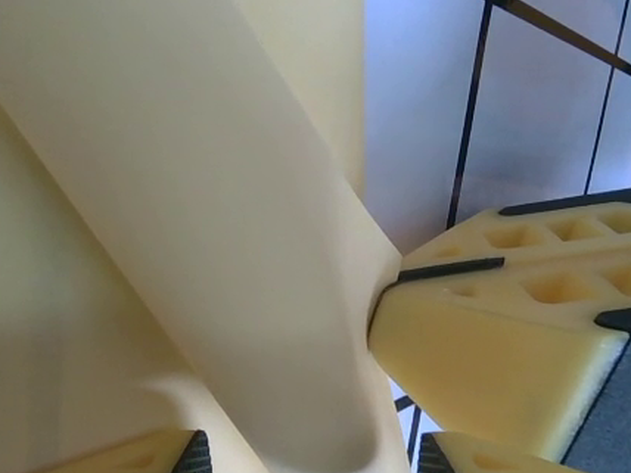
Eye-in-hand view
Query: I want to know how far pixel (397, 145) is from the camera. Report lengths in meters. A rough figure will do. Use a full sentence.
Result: Relative to the camera, pixel (397, 145) sits at a depth of 0.12 m.
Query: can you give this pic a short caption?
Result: gripper finger against a smooth cream object
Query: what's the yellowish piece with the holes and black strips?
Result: it looks like one of the gripper's own fingers.
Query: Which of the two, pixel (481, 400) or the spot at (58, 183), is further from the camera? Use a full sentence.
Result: Of the two, pixel (481, 400) and the spot at (58, 183), the farther is pixel (481, 400).
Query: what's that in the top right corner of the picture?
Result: it's a pale surface split up by dark lines, like tiles.
